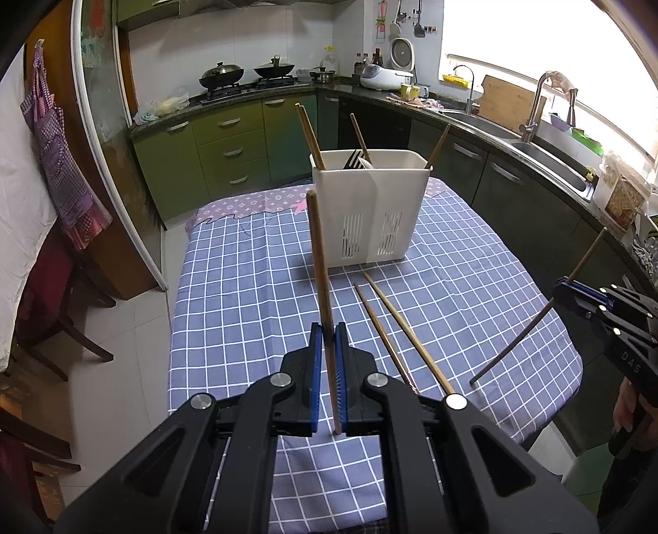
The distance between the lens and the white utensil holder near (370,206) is thirty centimetres.
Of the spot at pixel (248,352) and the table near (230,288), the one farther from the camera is the table near (230,288).
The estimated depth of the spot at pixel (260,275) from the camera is thirty-seven centimetres.
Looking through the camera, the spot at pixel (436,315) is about thirty-two centimetres away.
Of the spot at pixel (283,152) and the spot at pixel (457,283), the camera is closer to the spot at pixel (457,283).
